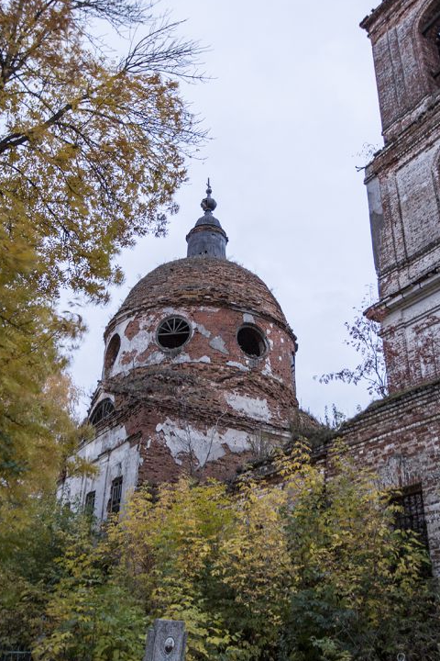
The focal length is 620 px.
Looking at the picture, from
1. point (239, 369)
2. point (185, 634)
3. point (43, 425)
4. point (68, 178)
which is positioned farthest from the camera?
point (239, 369)

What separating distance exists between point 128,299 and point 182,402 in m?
5.18

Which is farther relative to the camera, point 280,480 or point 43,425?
point 280,480

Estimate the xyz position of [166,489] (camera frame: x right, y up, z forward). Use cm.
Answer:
(-92, -272, 1052)

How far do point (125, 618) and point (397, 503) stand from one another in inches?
171

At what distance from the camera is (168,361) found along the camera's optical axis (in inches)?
657

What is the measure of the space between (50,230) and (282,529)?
4857 millimetres

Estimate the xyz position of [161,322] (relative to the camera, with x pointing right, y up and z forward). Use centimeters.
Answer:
(-165, 22, 1746)

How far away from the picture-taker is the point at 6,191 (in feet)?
20.2

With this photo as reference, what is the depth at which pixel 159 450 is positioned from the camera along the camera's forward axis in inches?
553

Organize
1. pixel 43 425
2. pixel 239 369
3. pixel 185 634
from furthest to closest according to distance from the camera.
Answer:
pixel 239 369
pixel 43 425
pixel 185 634

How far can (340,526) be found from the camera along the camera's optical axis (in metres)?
7.90

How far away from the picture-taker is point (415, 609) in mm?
7101

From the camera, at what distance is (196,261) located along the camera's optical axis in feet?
64.7

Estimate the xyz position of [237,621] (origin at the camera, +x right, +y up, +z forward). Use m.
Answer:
(0.22, -3.55, 7.54)

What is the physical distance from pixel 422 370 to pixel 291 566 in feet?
22.2

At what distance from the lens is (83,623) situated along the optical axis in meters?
7.27

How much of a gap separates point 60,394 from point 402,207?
946 cm

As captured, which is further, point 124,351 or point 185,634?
point 124,351

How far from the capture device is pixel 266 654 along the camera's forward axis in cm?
731

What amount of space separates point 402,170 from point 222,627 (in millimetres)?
12357

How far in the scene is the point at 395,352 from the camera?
13.8 metres

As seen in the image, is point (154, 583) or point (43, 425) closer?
point (43, 425)
